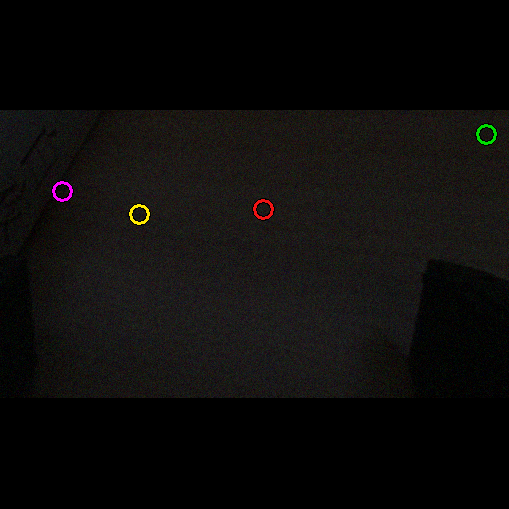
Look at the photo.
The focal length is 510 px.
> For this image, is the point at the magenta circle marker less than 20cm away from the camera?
Yes.
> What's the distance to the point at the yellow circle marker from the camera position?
~11.7cm.
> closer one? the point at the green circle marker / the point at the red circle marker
The point at the red circle marker.
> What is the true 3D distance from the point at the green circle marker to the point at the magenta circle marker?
~10.9cm.
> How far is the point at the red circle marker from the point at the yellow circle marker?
~2.9cm.
